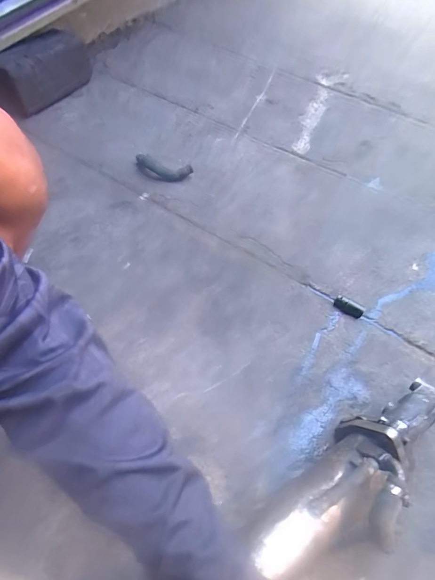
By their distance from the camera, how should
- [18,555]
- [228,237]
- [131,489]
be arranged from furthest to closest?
[228,237] → [18,555] → [131,489]

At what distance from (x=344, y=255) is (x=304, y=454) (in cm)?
42.8

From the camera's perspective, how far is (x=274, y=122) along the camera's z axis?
98.1 centimetres

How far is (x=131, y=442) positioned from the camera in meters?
0.24

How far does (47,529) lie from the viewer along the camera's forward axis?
1.534 ft

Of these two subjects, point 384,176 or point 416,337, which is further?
point 384,176

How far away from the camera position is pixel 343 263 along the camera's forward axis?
74.6 centimetres

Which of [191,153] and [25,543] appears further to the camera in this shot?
[191,153]

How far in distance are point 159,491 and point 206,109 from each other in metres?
0.98

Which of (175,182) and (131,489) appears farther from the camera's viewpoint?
(175,182)

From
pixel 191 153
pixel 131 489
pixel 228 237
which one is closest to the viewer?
pixel 131 489

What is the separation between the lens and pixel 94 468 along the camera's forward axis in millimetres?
230

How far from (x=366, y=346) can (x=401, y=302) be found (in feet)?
0.45

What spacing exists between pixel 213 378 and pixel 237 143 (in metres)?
0.66

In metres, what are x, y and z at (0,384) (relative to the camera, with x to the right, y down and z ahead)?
(-0.146, 0.064, 0.227)

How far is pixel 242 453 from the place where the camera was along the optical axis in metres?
0.53

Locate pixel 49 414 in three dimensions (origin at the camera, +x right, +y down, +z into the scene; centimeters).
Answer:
(-11.1, 8.2, 22.5)

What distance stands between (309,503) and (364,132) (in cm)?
100.3

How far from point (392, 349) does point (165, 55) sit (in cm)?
102.7

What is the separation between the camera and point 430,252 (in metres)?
0.76

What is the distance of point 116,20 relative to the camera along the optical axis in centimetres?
108.4

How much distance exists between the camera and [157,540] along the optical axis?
0.734ft

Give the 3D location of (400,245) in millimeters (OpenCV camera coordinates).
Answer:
(414, -101, 764)
